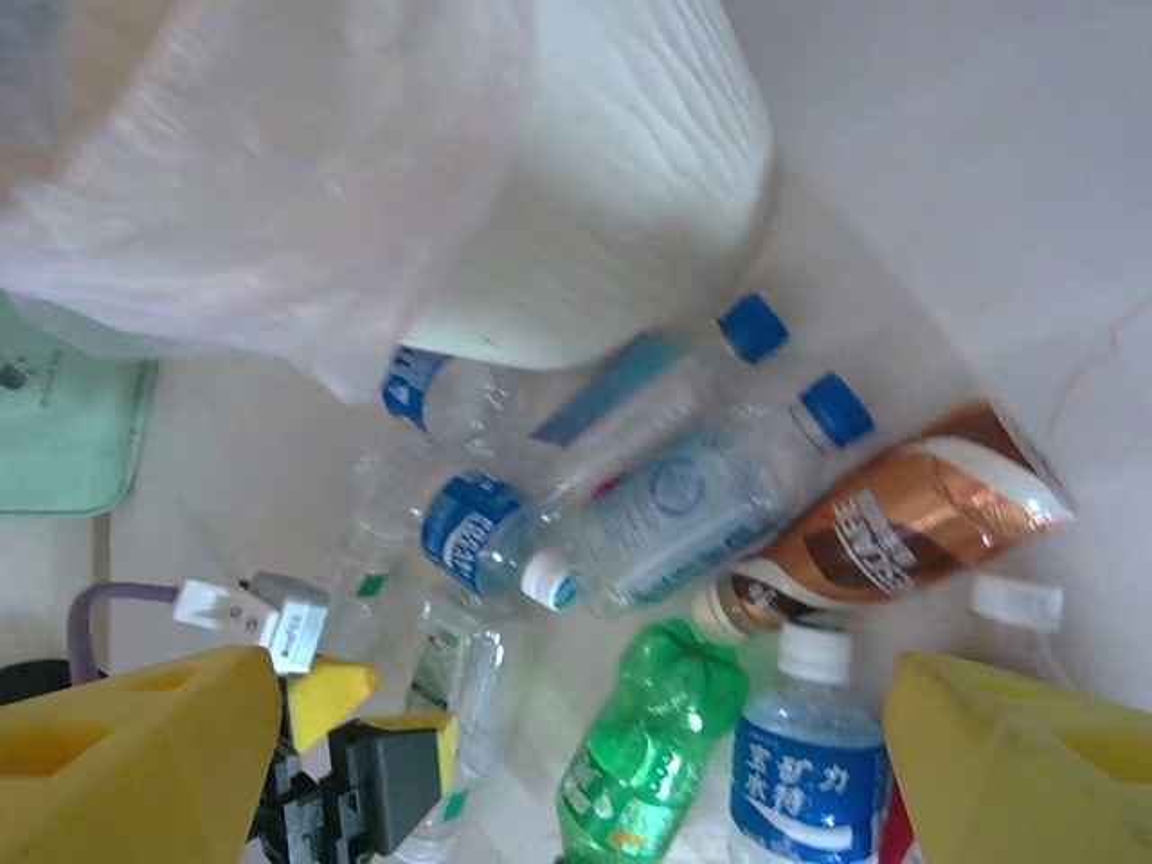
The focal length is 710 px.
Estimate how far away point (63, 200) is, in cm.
15.4
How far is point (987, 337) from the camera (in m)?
0.317
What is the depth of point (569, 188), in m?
0.238
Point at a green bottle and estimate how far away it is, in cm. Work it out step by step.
Position in the image: (630, 783)
Opposite edges: (591, 727), (699, 781)
Size in the image = √((699 − 591)² + (781 − 727)²) = 121 px
Physical size ≈ 5.6 cm
Distance = focal length × physical size / size in the image = 710 × 5.6 / 121 = 32.9 cm
